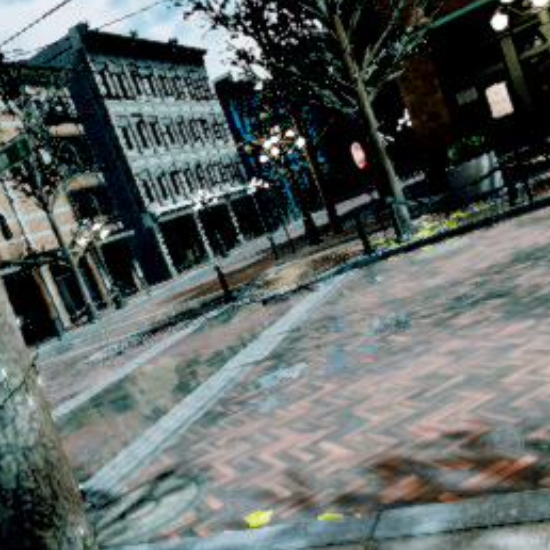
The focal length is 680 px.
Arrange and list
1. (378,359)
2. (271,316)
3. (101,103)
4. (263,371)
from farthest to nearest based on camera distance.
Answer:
(101,103)
(271,316)
(263,371)
(378,359)

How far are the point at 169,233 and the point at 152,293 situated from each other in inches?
353

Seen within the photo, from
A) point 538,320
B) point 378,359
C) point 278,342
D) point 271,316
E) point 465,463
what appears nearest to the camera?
point 465,463

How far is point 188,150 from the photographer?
4258 cm

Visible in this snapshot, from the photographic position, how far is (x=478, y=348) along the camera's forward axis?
558 cm

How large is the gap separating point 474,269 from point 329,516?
589 centimetres

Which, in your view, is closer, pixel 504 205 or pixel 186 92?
pixel 504 205

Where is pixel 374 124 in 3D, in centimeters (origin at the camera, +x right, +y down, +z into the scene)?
(180, -276, 1340)

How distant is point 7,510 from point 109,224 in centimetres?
3384

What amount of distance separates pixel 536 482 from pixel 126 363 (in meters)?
9.62

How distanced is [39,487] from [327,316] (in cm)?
783

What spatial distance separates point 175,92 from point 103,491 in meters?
40.6

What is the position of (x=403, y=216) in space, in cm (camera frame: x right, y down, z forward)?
(246, -108, 1387)

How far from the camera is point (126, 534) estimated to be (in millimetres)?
4228

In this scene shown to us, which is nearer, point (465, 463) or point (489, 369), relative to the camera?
point (465, 463)

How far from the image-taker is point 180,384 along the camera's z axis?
8.36 m

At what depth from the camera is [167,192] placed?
38.8 m

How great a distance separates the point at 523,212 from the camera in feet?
39.5

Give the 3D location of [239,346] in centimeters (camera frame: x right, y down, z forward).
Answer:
(-52, 103, 950)

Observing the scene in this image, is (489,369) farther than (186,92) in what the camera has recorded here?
No

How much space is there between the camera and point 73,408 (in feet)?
31.1

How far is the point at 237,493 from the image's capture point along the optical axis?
4307 millimetres

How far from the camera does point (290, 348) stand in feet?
26.8
